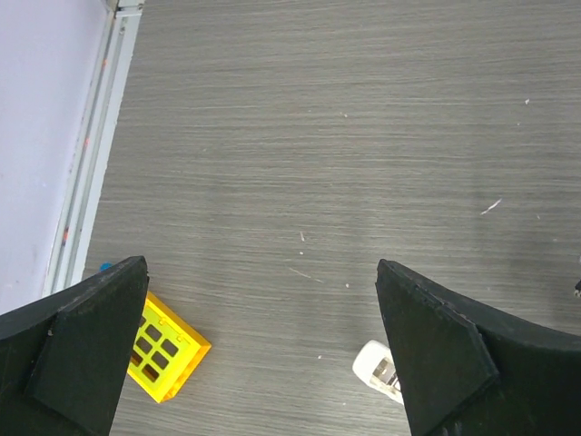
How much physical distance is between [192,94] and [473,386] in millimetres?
463

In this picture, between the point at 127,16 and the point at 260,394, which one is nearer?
the point at 260,394

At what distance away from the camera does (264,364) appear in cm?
37.6

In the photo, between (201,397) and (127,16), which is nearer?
(201,397)

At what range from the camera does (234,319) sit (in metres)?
0.392

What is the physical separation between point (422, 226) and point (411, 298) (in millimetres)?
297

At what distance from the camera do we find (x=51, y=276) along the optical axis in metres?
0.472

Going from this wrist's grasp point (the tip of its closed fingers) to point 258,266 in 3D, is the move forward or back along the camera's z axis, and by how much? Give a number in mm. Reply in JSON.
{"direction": "forward", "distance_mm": 255}

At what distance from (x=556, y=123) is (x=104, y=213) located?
0.494 metres

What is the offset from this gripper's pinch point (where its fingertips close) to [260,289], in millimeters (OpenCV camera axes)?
(-19, 54, 249)

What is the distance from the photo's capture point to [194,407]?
0.373 meters

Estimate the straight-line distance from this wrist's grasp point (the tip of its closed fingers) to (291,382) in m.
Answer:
0.259

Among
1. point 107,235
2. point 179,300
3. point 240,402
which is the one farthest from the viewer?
point 107,235

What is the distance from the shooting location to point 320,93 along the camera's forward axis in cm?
45.3

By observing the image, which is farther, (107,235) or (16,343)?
(107,235)

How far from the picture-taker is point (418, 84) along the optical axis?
44.0 cm

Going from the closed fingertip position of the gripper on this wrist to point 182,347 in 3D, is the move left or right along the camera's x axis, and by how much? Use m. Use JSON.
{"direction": "left", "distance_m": 0.089}

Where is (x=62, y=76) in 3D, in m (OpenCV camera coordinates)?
(-0.303, -0.188, 0.500)

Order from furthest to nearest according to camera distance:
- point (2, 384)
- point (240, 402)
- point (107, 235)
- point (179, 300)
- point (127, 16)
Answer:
point (127, 16), point (107, 235), point (179, 300), point (240, 402), point (2, 384)

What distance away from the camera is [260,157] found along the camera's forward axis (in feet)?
1.440

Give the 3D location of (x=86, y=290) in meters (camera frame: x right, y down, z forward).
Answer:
(-0.056, 0.020, 0.103)

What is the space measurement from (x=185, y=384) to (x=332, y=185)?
251 millimetres

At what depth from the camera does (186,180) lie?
0.443m

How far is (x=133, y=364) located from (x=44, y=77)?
1.217 feet

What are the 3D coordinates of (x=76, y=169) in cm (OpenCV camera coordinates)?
(-28.7, -6.5, 50.9)

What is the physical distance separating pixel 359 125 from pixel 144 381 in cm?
33.9

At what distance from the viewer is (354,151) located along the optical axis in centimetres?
42.7
